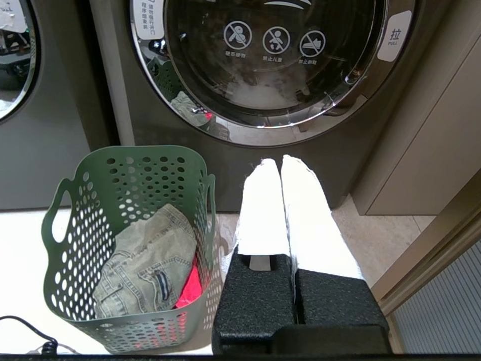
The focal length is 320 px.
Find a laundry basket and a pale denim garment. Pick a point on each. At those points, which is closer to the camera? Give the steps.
Laundry basket: at (132, 178), depth ≈ 82.4 cm
Pale denim garment: at (148, 266), depth ≈ 73.9 cm
Depths: 73.9 < 82.4
Answer: pale denim garment
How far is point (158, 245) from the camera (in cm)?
78.0
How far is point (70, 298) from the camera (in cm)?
60.5
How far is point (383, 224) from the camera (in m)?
1.153
